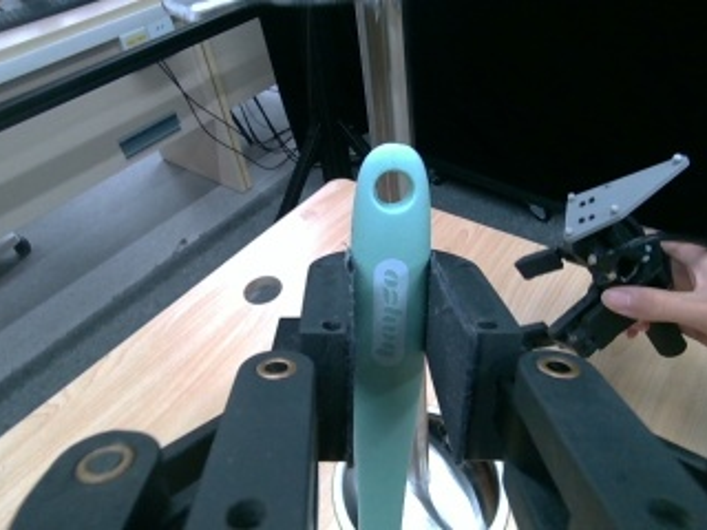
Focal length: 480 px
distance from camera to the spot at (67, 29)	1.25 metres
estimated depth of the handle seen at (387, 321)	0.11 metres
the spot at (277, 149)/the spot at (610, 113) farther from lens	the spot at (277, 149)
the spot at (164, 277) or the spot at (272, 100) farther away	the spot at (272, 100)
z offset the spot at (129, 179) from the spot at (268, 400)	2.11 metres
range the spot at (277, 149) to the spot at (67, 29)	1.04 metres
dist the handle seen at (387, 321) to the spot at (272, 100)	2.37 metres
